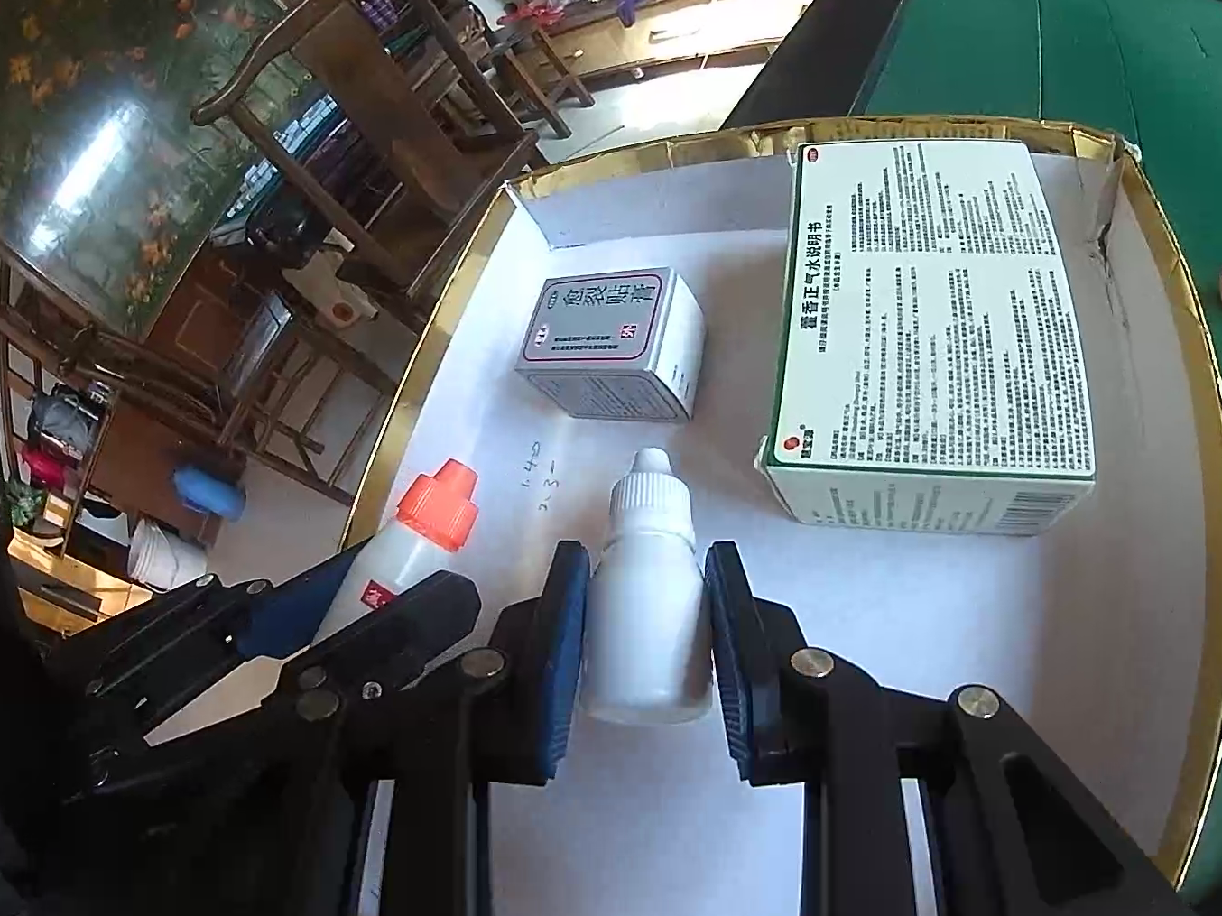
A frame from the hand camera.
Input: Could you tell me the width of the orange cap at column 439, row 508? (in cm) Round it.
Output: 2
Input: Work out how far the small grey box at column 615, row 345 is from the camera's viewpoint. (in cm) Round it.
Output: 15
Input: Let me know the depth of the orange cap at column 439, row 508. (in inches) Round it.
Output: 5
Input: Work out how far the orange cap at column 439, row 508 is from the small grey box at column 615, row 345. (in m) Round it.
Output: 0.06
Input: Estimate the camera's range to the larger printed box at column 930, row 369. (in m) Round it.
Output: 0.10
